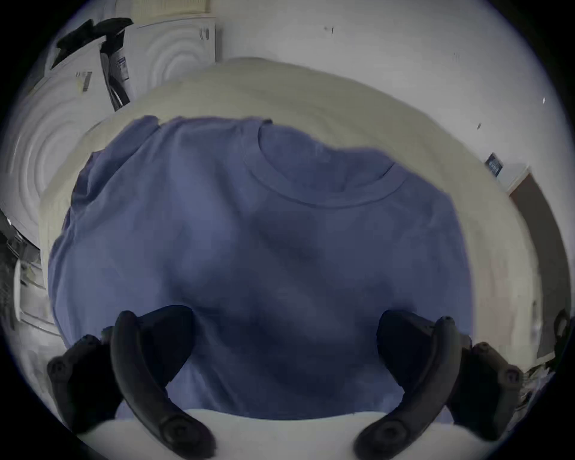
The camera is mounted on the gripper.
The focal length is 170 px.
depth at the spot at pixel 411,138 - 8.5 in
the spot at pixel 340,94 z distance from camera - 10.5 in
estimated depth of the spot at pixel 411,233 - 4.4 in
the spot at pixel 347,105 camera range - 9.0 in
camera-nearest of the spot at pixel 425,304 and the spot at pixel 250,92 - the spot at pixel 425,304
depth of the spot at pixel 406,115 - 12.7 in
